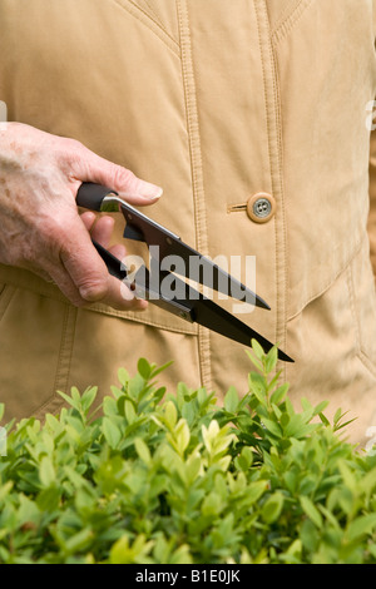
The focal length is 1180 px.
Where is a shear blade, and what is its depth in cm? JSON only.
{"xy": [229, 326], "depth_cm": 121.4}
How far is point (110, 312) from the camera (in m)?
1.321
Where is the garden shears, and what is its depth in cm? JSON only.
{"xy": [159, 276], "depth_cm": 125.1}
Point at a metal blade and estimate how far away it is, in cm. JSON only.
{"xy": [197, 308], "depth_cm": 123.2}
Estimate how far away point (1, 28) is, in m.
1.250
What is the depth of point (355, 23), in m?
1.367
